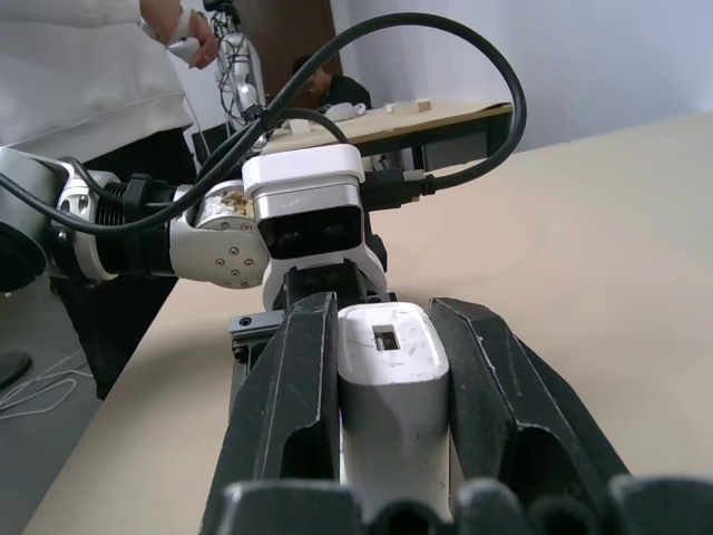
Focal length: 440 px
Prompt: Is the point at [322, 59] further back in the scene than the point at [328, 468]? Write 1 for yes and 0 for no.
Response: 1

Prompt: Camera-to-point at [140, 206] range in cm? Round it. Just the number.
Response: 24

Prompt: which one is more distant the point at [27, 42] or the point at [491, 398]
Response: point at [27, 42]

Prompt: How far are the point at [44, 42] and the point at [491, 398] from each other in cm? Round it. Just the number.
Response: 89

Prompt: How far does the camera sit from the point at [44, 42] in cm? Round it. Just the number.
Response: 69

